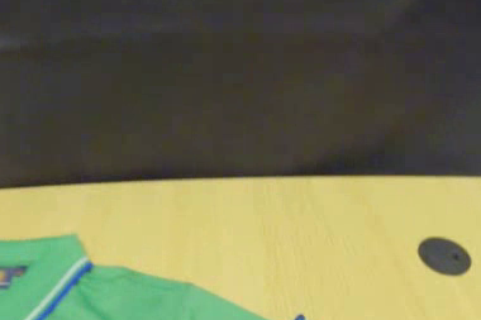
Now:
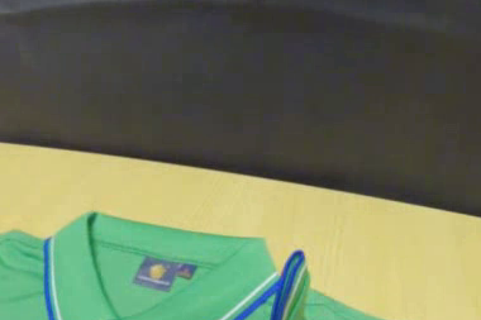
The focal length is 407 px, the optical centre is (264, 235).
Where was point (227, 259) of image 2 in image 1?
[45, 255]
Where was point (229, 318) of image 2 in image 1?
[50, 299]
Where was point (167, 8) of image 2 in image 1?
out of view
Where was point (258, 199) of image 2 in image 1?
[77, 202]
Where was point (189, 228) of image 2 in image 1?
[22, 237]
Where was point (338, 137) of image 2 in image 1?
[130, 136]
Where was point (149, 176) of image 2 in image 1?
out of view
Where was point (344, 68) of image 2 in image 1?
[117, 78]
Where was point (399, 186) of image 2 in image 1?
[198, 167]
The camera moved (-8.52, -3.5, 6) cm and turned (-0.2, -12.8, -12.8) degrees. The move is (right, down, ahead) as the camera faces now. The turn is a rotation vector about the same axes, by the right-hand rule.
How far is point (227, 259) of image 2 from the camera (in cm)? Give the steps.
In image 1: (45, 255)
Lens distortion: too large to triangulate
Depth ≈ 28.6 cm
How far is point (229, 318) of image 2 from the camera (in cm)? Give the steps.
In image 1: (50, 299)
Lens distortion: too large to triangulate
Depth ≈ 25.4 cm
